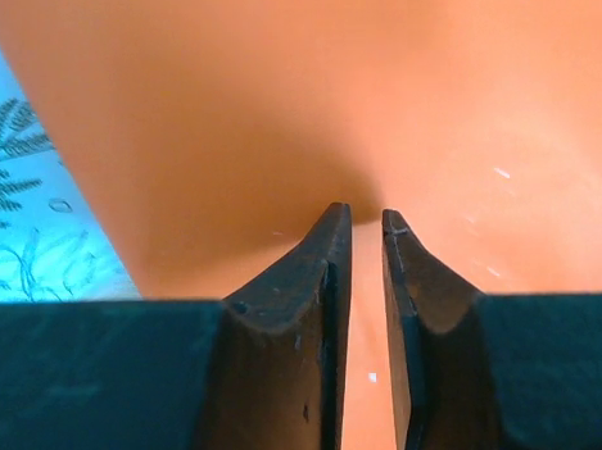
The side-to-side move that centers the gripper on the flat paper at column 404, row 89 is 1.2cm right.
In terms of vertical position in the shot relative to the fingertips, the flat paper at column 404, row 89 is further up.
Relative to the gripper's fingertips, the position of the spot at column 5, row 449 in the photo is lower.
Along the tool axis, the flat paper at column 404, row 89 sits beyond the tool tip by 3.8cm.
